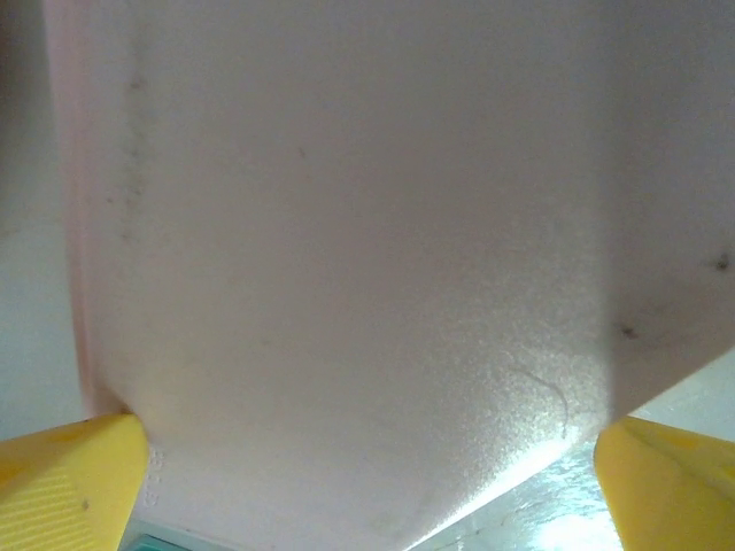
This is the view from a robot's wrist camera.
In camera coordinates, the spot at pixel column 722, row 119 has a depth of 7.0 cm.
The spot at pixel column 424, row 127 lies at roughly 7.7 cm from the camera.
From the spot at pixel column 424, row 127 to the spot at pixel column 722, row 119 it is 4.6 cm.
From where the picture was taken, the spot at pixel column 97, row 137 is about 7.9 cm away.
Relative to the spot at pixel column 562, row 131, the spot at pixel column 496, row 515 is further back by 8.5 cm.
